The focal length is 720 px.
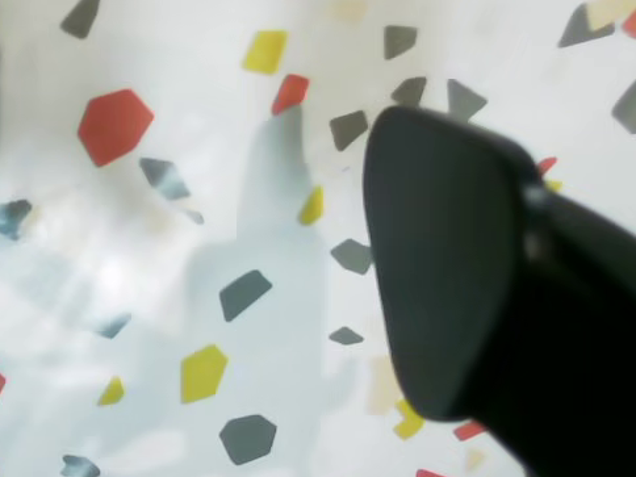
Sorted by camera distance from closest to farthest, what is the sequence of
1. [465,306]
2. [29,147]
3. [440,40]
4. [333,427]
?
[465,306]
[29,147]
[440,40]
[333,427]

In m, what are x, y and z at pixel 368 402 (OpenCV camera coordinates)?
(0.010, 0.038, 0.179)

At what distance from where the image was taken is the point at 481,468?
206 millimetres

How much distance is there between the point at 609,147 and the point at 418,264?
0.318 ft

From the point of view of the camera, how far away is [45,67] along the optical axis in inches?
4.48

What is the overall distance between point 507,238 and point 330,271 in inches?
3.29

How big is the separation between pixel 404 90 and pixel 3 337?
0.298 ft

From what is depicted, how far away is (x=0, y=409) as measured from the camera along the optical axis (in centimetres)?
13.7

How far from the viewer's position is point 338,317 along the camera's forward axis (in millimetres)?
165

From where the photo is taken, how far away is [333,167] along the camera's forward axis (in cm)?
14.8

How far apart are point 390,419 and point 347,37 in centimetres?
9.4

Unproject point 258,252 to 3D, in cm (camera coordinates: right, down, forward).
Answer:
(-1.2, 0.3, 14.9)

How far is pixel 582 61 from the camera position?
0.162 meters

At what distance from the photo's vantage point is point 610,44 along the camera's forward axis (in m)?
0.163

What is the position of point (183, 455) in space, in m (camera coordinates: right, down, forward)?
(-0.030, 0.049, 0.162)

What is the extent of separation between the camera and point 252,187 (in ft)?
0.465

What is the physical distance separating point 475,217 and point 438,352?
0.017 meters

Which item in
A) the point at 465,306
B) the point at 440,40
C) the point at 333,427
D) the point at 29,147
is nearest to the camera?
the point at 465,306

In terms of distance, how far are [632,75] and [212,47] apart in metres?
0.090

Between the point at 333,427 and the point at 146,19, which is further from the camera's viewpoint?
the point at 333,427

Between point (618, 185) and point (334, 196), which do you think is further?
point (618, 185)

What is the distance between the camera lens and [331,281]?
16.0cm

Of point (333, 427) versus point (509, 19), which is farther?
point (333, 427)
